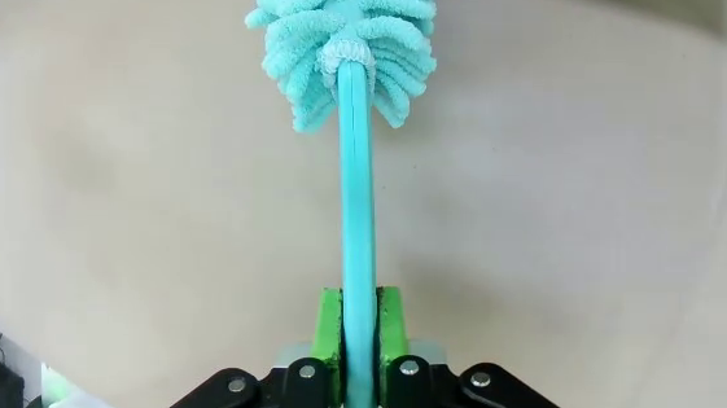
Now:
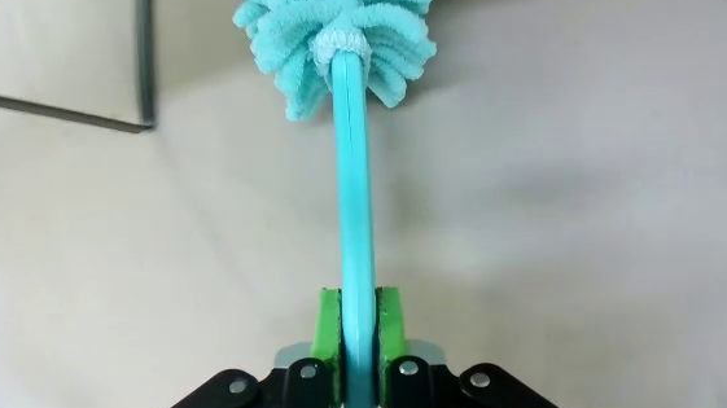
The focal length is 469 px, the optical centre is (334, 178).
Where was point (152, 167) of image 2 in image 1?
[244, 4]
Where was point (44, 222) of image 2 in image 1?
[123, 17]
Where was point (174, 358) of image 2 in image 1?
[202, 148]
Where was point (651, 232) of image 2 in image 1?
[573, 172]
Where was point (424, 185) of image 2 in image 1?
[439, 83]
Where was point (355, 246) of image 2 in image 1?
moved
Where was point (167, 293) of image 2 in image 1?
[219, 97]
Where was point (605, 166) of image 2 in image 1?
[558, 118]
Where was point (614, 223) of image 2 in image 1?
[552, 156]
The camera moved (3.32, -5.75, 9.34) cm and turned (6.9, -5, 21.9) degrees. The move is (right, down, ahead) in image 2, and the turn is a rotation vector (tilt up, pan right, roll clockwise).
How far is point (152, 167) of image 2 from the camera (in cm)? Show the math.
In image 1: (244, 4)
Lens distortion: too large to triangulate
Depth by eye ≈ 27.0 cm
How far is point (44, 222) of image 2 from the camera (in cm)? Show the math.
In image 1: (123, 17)
Lens distortion: too large to triangulate
Depth by eye ≈ 31.1 cm
